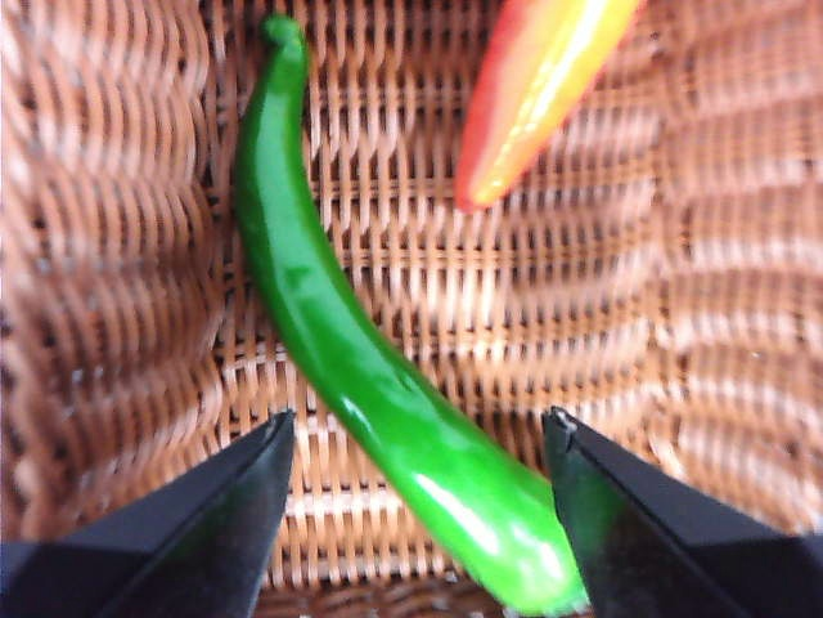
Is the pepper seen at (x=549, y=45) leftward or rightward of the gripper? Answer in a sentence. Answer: From the hand's current position, the pepper seen at (x=549, y=45) is to the right.
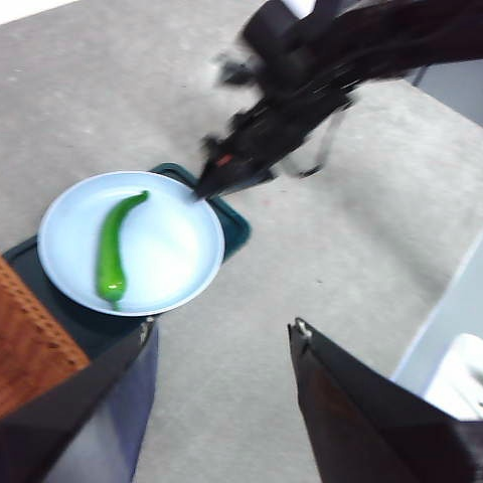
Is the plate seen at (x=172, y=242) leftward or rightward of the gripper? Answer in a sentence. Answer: From the hand's current position, the plate seen at (x=172, y=242) is to the left.
